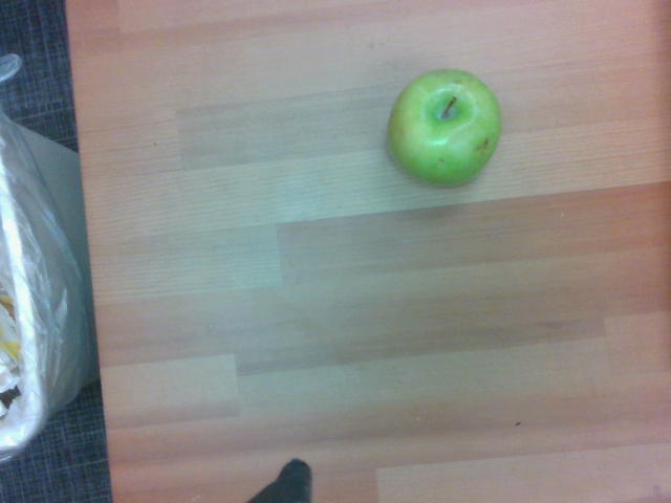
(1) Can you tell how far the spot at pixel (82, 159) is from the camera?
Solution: Somewhere near 42.8 centimeters.
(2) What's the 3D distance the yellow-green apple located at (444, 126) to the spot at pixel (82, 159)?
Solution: It's about 24.0 centimeters.
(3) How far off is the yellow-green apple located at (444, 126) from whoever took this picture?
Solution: I'd say 36.9 centimeters.
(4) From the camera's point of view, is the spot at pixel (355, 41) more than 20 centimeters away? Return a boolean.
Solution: true
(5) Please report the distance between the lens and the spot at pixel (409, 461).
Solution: It's roughly 41.7 centimeters from the lens.
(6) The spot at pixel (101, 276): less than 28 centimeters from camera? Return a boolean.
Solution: false
